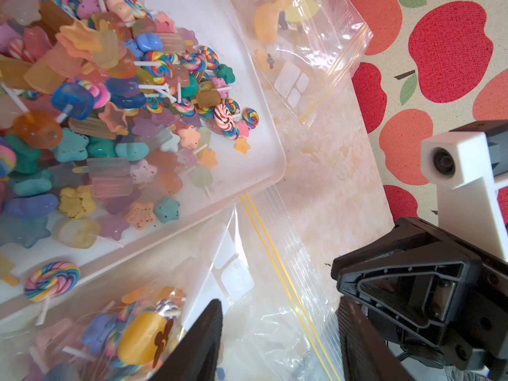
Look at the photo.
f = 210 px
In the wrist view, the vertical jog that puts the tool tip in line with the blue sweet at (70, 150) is 0.042 m up.
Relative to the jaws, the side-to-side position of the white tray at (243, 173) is 0.043 m to the left.
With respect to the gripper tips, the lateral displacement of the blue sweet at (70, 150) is 0.145 m to the left.
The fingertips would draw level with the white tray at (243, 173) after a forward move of 0.191 m.
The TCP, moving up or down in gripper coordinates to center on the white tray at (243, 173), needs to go 0.022 m down.
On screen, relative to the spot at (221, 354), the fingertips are higher.
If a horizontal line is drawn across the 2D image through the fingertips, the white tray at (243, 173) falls above it.
